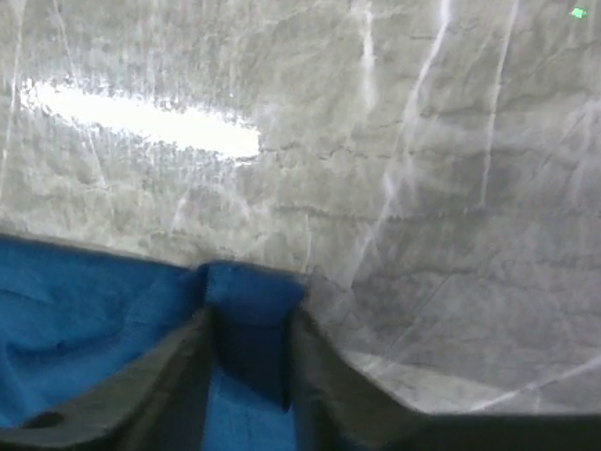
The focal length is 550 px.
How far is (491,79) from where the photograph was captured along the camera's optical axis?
0.359 feet

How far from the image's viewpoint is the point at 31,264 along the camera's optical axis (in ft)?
0.526

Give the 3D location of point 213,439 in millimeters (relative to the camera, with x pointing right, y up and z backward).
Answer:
(-29, -70, -174)

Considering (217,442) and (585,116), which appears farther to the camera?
(217,442)

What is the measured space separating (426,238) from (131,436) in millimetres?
83

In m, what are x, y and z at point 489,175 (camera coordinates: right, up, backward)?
(0.040, 0.011, -0.118)

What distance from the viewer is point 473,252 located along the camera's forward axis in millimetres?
126

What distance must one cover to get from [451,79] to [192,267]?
3.26 inches

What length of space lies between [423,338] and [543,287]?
0.032m

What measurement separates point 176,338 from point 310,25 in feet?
0.236

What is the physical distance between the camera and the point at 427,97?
4.49 inches

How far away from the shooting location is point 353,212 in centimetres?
13.0

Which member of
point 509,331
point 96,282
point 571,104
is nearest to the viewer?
point 571,104

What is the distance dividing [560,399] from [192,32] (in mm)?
125

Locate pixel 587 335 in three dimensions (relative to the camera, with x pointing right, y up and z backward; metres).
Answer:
(0.067, -0.026, -0.128)

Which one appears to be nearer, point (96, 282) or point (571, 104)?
point (571, 104)

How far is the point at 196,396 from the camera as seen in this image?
114 millimetres

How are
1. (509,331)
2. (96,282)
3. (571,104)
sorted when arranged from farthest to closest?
(96,282) > (509,331) > (571,104)

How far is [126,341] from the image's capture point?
158mm

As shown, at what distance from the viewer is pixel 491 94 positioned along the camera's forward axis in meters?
0.111

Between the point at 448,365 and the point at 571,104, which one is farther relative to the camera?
the point at 448,365

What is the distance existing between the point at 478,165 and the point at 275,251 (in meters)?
0.053

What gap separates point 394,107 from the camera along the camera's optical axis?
11.7 centimetres
